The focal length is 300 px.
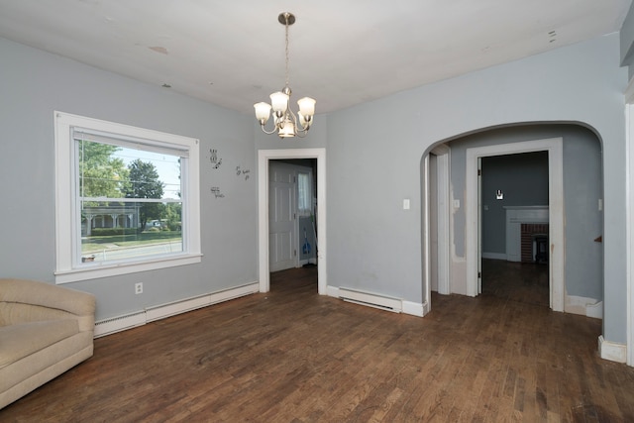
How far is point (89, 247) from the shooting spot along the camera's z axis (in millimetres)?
3127

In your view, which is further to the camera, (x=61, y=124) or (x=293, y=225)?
(x=293, y=225)

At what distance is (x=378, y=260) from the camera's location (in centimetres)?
394

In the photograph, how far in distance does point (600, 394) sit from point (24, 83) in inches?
206

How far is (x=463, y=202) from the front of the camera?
4.40m

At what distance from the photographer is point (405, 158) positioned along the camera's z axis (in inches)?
145

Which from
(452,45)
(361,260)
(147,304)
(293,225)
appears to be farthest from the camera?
(293,225)

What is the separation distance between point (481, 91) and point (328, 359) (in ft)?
10.1

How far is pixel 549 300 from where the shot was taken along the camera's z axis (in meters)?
3.91

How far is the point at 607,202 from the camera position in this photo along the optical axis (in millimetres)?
2490

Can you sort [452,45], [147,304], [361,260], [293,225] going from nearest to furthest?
1. [452,45]
2. [147,304]
3. [361,260]
4. [293,225]

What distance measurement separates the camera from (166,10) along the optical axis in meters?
2.18

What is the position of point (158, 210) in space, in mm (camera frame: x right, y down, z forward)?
(-1997, -12, 3707)

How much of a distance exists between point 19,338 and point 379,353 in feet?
8.99

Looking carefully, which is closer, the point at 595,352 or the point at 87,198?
the point at 595,352

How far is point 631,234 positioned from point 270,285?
173 inches

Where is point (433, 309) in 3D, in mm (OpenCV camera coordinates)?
(1495, 1259, 3791)

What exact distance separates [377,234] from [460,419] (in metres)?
2.34

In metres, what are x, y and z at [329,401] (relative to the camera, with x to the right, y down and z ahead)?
(0.08, 1.29, 2.01)

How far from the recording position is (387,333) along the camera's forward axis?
3.10 m

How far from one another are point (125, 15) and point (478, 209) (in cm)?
467

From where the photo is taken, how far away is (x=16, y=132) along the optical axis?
103 inches

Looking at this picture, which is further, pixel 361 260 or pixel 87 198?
pixel 361 260
